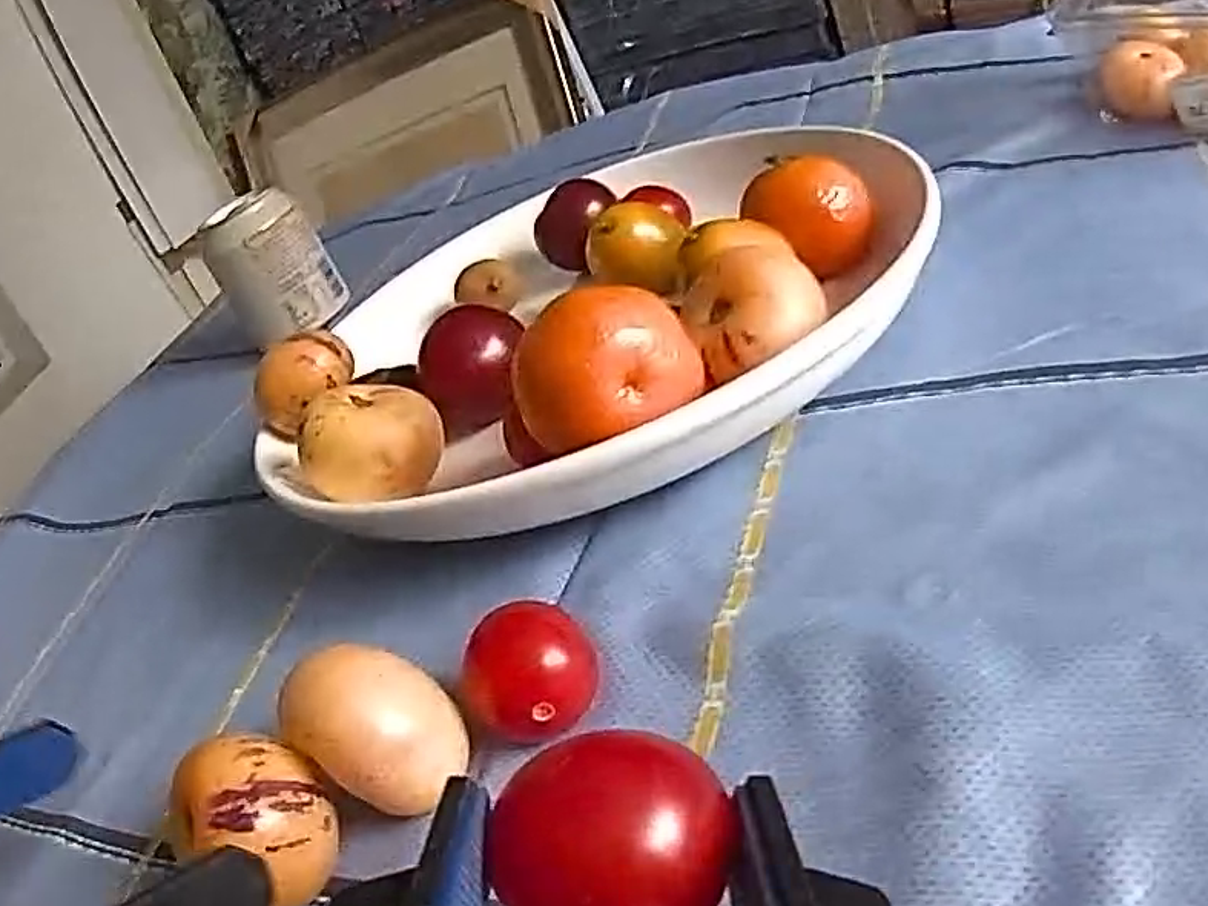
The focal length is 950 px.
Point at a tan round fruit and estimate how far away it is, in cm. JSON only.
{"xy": [367, 446], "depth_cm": 28.1}
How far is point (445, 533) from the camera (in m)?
0.256
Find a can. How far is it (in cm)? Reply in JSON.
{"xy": [264, 252], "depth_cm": 48.7}
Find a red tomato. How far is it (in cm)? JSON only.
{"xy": [614, 834], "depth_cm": 11.2}
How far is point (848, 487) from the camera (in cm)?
23.8
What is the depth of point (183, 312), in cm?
152.1
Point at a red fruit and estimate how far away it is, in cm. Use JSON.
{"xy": [554, 244], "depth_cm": 38.7}
